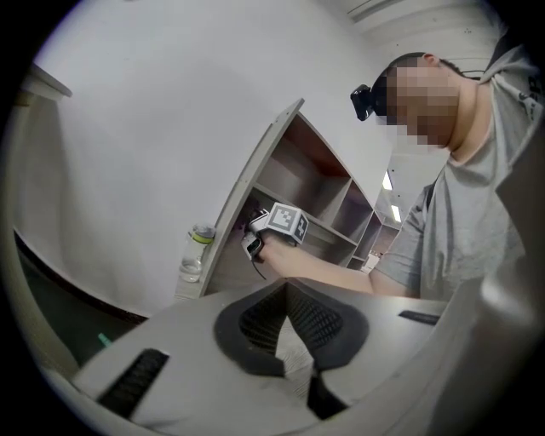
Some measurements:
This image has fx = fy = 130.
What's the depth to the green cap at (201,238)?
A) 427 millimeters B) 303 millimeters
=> B)
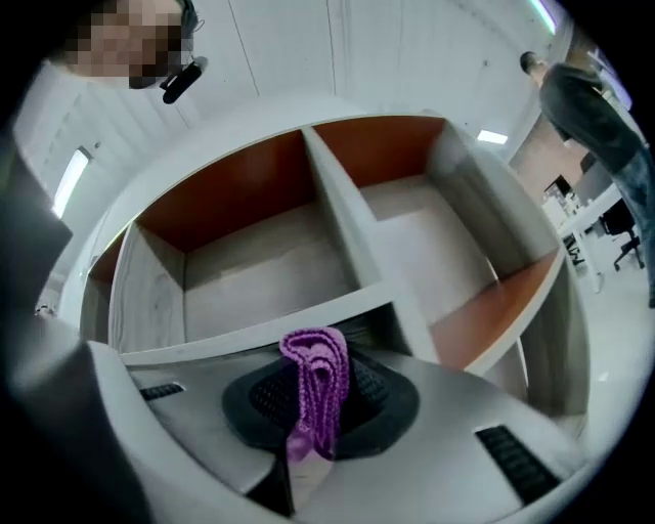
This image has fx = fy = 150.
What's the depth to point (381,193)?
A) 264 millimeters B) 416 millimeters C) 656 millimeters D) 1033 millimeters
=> A)
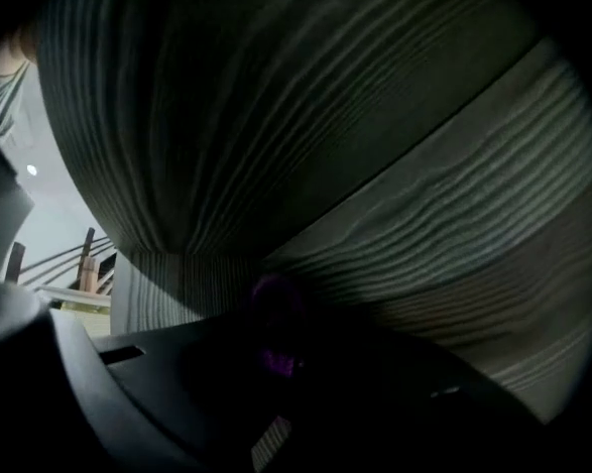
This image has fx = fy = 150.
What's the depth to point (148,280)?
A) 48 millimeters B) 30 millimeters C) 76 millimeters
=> C)
